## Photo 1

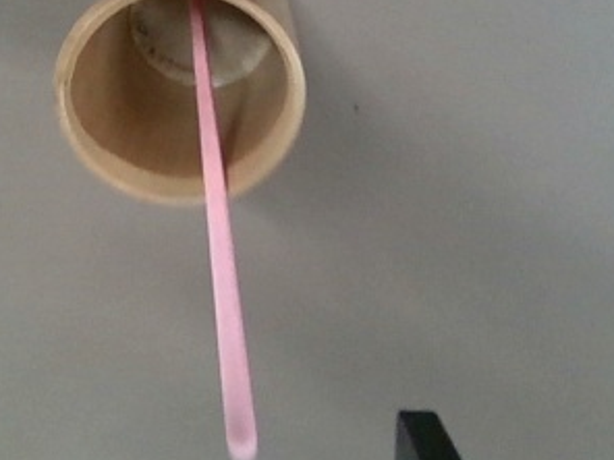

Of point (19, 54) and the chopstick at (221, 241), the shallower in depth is the chopstick at (221, 241).
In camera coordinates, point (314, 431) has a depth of 48.5 centimeters.
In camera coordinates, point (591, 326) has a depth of 46.0 centimeters.
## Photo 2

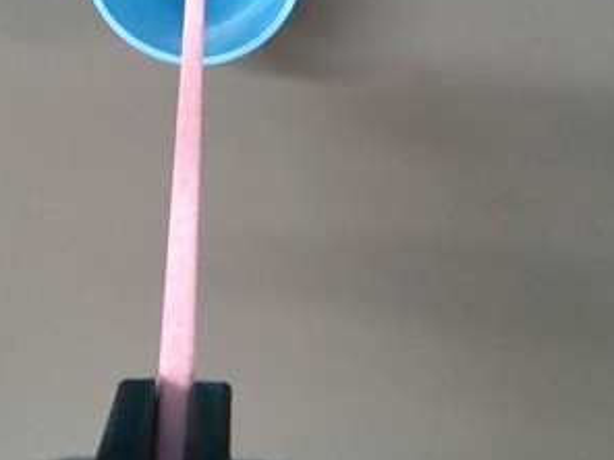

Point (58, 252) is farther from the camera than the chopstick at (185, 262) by 24.9 centimeters.
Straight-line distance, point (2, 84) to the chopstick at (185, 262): 26.0 centimeters.
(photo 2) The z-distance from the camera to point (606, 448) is 46.3 centimeters.
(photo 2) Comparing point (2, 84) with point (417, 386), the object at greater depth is point (417, 386).
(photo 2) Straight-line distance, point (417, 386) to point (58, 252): 20.6 centimeters.
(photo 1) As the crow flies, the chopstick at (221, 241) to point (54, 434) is 27.4 centimeters.
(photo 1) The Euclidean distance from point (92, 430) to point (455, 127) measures 27.1 centimeters.
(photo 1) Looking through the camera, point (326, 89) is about 38.8 centimeters away.
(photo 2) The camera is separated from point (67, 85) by 38.8 centimeters.
